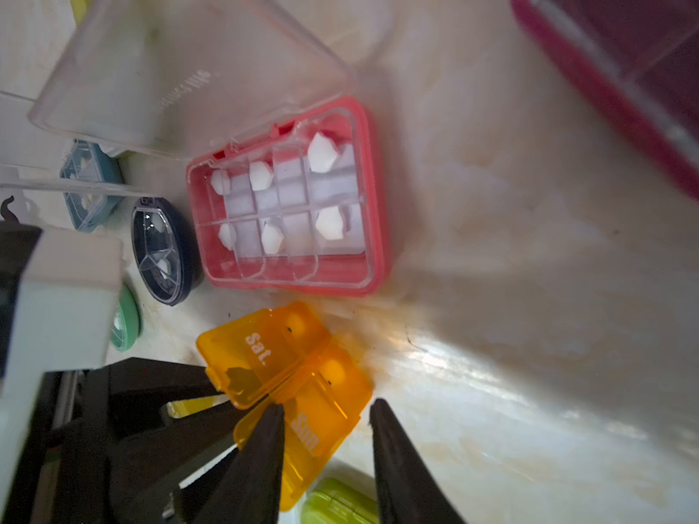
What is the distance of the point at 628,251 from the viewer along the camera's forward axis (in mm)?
85

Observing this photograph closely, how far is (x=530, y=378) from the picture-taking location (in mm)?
105

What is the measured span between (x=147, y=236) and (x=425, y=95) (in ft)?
0.70

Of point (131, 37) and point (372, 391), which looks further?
point (372, 391)

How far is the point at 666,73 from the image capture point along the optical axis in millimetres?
66

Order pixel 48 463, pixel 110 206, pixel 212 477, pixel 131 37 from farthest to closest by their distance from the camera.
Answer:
pixel 110 206, pixel 212 477, pixel 48 463, pixel 131 37

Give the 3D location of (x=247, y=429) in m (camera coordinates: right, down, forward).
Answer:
(-0.039, 0.058, 0.109)

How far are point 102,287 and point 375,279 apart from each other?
8.4 cm

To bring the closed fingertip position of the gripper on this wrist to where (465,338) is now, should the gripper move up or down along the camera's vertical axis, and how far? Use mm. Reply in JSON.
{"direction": "up", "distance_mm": 22}

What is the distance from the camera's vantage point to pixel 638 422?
9.2 centimetres

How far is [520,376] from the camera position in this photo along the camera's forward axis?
0.11 meters

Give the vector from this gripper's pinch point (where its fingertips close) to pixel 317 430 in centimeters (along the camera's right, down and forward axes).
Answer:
(-0.6, 1.1, 1.6)

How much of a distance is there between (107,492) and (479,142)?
16.6 cm

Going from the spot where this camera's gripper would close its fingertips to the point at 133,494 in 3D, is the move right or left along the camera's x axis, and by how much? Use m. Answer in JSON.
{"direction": "left", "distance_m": 0.068}

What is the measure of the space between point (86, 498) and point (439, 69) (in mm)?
177

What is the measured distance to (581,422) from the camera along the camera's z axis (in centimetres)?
10.0

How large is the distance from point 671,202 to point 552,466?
84mm

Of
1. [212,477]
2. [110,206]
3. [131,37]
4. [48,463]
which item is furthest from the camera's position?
[110,206]

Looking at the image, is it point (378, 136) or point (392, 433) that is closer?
point (392, 433)

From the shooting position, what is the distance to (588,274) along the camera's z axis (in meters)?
0.09

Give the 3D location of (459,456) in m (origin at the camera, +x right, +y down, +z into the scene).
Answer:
(0.044, 0.073, 0.124)

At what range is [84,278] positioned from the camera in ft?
0.24

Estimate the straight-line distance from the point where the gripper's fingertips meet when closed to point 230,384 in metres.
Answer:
0.04

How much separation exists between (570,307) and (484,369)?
35mm

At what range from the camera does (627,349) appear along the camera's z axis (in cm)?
9.0

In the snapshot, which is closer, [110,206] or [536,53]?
[536,53]

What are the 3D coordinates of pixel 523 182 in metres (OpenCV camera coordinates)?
(0.053, -0.023, 0.094)
